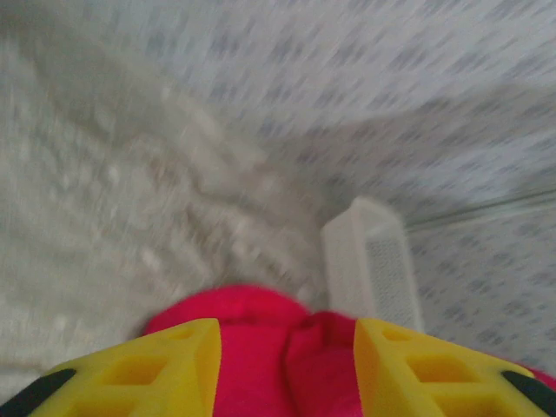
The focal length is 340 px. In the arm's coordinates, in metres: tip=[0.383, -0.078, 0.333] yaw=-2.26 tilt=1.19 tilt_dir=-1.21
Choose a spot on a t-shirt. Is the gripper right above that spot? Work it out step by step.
T-shirt: pixel (261, 330)
Going straight down, the gripper lands: left of the image
Gap right in the image ~ 0.307 m
Gap up in the image ~ 0.066 m
Image right, in the arm's axes = (cos(yaw), sin(yaw)) = (cos(-2.26), sin(-2.26)) = (-0.636, -0.772)
Image up, in the arm's axes = (-sin(yaw), cos(yaw)) = (0.772, -0.636)
Move = gap right * image right + gap up * image up = 0.307 * (-0.636, -0.772) + 0.066 * (0.772, -0.636) = (-0.144, -0.279) m
New position = tip + move = (0.383, -0.078) + (-0.144, -0.279) = (0.239, -0.357) m
Distance to move = sqrt((-0.144)**2 + (-0.279)**2) = 0.314 m
Lined up (within 0.02 m)? 0.314 >= 0.02, so no
